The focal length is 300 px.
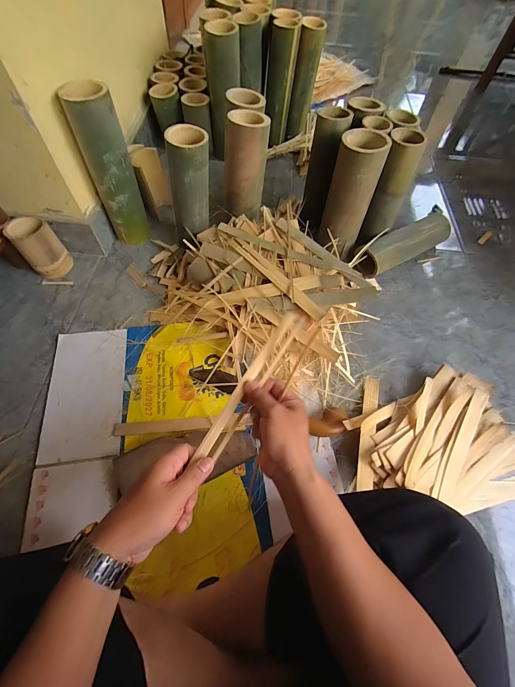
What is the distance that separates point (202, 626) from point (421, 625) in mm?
269

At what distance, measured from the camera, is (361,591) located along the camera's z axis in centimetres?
28.9

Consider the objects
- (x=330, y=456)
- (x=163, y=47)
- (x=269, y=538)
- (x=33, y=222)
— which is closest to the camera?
(x=269, y=538)

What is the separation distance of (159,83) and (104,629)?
1297 millimetres

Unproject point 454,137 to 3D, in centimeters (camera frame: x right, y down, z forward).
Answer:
(105.7, -110.7, 163.4)

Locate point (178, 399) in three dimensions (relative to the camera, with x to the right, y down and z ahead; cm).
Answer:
(-16.1, 11.2, 61.7)

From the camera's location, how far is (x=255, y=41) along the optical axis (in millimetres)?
831

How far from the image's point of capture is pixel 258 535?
51.0 cm

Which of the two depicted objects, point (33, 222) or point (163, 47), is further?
point (163, 47)

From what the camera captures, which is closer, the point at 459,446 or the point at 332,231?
the point at 459,446

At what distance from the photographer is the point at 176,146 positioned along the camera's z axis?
588mm

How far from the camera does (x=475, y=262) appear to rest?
34.04 inches

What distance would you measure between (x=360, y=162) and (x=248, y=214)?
0.952 feet

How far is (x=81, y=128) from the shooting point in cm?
58.4

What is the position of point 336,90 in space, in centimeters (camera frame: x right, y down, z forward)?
(33.8, -108.6, 130.6)

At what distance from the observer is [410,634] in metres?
0.267

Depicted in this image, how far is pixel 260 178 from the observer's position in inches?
28.58

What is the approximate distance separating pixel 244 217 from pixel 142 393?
18.47 inches

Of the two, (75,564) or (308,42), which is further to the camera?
(308,42)

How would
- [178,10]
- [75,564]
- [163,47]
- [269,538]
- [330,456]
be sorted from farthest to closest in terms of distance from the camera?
[178,10] → [163,47] → [330,456] → [269,538] → [75,564]

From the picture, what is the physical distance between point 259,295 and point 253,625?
528 mm

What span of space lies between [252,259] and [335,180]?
0.271 m

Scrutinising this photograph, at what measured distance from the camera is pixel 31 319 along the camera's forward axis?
2.294 ft
